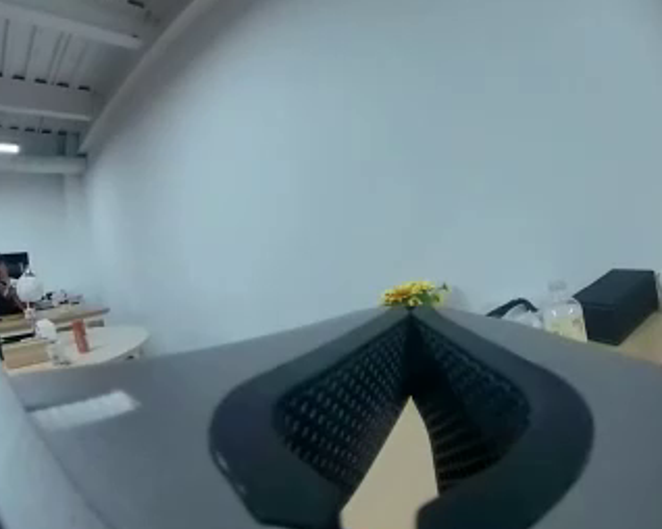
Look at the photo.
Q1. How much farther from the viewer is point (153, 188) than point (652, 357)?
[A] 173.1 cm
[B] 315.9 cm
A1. [A] 173.1 cm

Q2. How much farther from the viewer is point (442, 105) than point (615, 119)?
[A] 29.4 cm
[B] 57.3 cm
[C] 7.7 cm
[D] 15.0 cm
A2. [A] 29.4 cm

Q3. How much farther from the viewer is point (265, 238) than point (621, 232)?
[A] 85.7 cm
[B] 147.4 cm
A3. [A] 85.7 cm

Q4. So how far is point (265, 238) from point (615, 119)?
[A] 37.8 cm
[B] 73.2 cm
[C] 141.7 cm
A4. [C] 141.7 cm

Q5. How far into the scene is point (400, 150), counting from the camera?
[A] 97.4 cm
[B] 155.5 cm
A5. [A] 97.4 cm

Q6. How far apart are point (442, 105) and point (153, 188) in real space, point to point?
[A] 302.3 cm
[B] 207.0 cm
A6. [B] 207.0 cm

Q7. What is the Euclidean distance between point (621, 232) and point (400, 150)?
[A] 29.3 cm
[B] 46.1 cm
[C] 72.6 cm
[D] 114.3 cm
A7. [C] 72.6 cm

